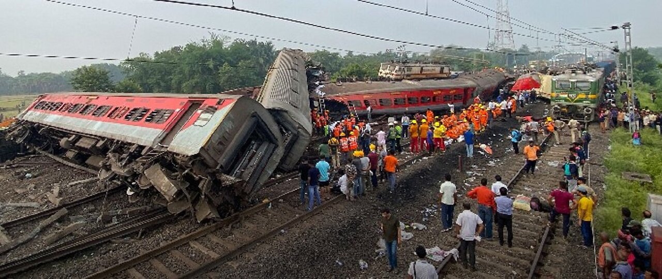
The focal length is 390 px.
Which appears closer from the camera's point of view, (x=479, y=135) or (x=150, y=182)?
(x=150, y=182)

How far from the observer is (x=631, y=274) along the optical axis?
5262 mm

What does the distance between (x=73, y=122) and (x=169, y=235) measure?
8.14 m

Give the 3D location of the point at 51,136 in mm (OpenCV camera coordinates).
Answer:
(-11071, -102, 15531)

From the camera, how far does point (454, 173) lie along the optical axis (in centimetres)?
1247

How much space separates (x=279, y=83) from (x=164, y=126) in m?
5.47

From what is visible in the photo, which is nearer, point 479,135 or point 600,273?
point 600,273

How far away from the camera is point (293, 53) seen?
2130cm

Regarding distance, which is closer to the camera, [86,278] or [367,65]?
[86,278]

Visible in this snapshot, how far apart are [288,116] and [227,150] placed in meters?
2.37

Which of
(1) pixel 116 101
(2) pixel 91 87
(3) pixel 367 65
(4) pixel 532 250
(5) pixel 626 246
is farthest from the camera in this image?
(3) pixel 367 65

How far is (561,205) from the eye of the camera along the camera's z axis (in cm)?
762

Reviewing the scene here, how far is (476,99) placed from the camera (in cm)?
2331

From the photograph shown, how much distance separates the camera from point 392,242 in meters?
6.79

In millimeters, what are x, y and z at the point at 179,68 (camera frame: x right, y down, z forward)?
(-19620, -9158, 50688)

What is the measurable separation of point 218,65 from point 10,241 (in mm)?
47662

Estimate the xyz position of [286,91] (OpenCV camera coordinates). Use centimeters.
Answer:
(-149, -159, 1307)

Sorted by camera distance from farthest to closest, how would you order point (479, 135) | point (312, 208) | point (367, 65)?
point (367, 65)
point (479, 135)
point (312, 208)

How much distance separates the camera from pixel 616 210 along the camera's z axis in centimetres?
888

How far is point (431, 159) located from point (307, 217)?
245 inches

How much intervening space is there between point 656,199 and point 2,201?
1628 cm

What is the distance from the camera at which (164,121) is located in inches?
386

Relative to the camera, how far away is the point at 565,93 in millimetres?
20578
